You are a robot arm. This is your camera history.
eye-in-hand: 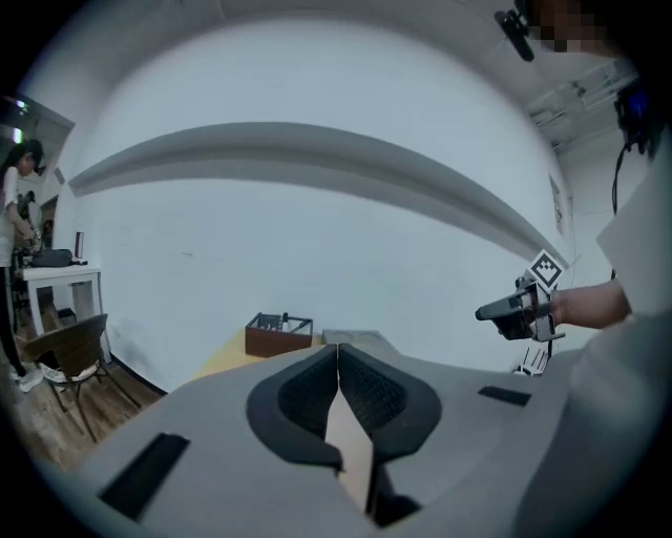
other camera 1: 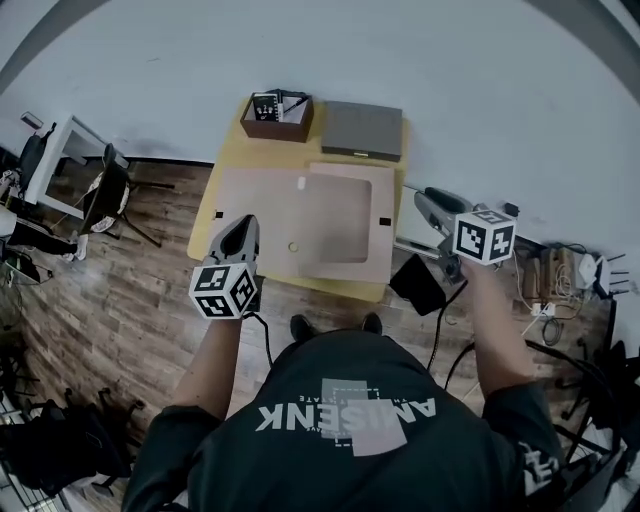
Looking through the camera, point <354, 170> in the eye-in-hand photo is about 59.8 cm away.
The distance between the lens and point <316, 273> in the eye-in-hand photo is 61.4 cm.
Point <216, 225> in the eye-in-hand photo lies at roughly 55.6 cm from the camera.
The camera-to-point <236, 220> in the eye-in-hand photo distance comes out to 56.5 cm.
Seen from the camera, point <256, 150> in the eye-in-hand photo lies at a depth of 54.5 cm.
